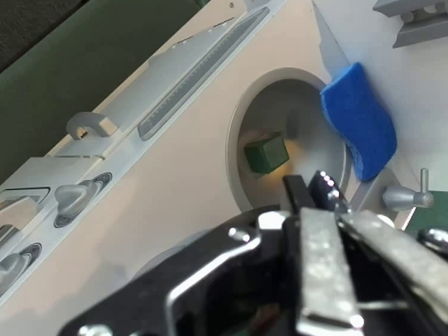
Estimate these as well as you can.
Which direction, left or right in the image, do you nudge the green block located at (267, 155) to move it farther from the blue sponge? left
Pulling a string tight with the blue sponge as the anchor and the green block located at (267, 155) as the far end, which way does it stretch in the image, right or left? left
